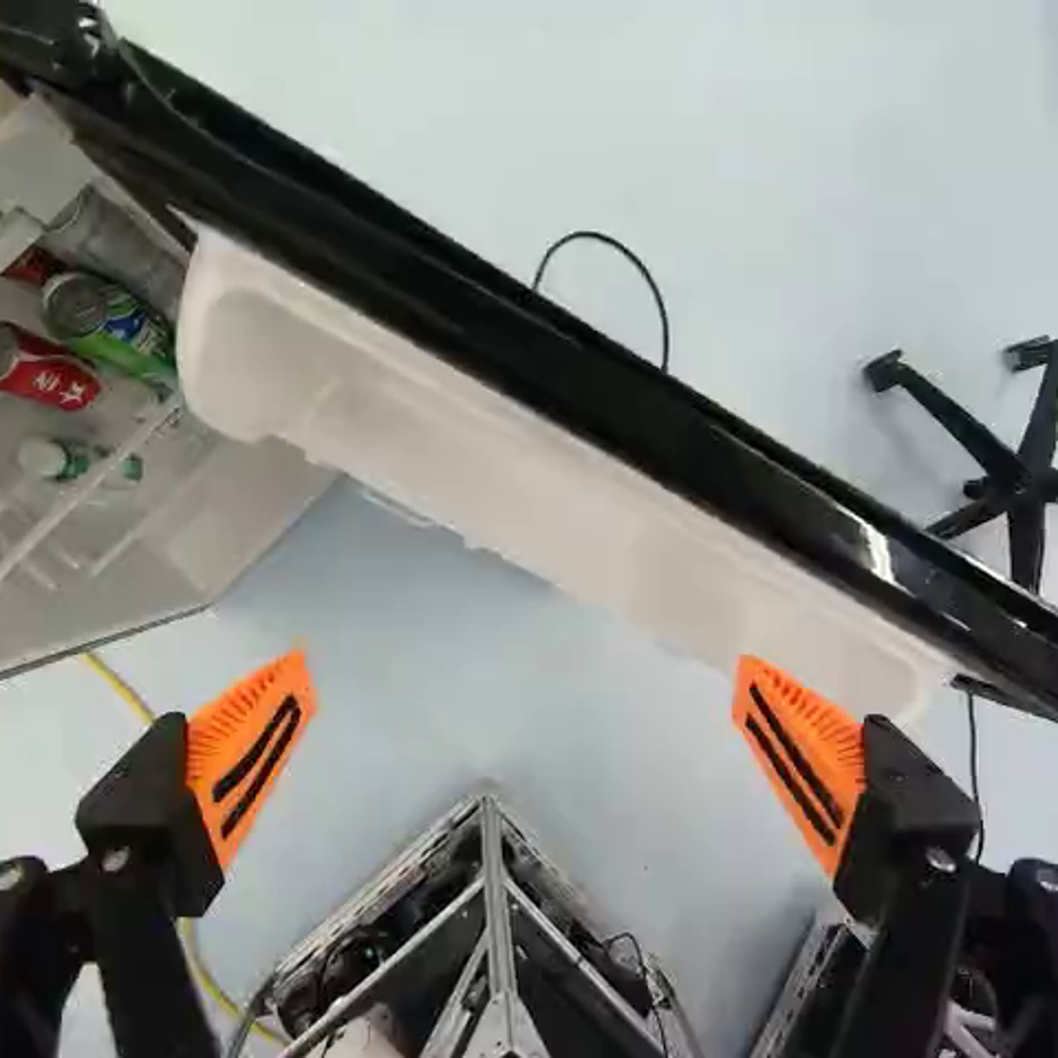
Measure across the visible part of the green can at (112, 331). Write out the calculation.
Real span ≈ 6.6 cm
Endpoints: (96, 363), (131, 294)
Apparent span = sqrt((131 - 96)^2 + (363 - 294)^2) = 77 px
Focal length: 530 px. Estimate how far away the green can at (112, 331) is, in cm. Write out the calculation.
Distance = focal length * real span / apparent span = 530 * 6.6 / 77 = 45.4 cm
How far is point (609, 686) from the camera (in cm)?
103.1
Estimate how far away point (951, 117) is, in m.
1.065
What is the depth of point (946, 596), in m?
0.204
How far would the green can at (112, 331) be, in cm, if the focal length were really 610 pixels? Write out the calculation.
Distance = focal length * real span / apparent span = 610 * 6.6 / 77 = 52.3 cm
